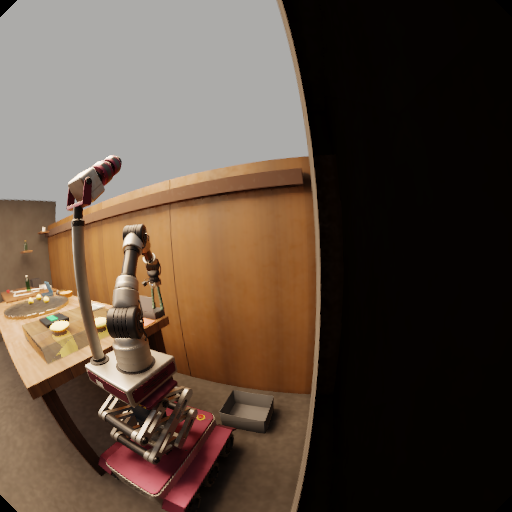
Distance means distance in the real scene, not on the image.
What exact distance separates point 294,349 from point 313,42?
1827 mm

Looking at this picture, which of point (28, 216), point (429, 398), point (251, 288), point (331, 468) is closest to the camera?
point (429, 398)

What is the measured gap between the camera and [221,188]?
1.303m

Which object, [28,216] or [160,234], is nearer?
[160,234]

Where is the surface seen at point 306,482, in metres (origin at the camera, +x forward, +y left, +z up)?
(0.593, -0.253, -1.136)

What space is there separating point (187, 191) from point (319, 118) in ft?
3.677

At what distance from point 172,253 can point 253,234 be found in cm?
66.7

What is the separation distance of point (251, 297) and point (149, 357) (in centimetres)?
82.9

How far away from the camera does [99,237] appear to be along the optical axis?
1819mm

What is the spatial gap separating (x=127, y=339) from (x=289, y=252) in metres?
1.003

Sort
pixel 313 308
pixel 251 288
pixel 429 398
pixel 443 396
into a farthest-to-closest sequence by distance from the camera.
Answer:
pixel 251 288 → pixel 313 308 → pixel 429 398 → pixel 443 396

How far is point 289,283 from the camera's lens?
1.313m

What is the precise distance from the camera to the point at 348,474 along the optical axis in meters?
0.381

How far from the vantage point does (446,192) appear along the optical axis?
169mm

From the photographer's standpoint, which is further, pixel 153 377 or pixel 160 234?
pixel 160 234

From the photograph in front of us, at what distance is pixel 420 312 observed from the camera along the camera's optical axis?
247 mm

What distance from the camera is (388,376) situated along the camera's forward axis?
1.108ft

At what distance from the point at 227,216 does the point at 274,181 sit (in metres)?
0.394

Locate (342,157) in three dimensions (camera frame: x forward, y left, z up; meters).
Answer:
(0.904, -0.427, 0.486)

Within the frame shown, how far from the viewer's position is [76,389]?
1119 millimetres

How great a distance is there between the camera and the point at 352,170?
0.721 meters

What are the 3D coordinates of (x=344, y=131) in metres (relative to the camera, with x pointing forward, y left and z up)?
(0.735, -0.376, 0.529)

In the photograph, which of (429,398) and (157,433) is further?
(157,433)
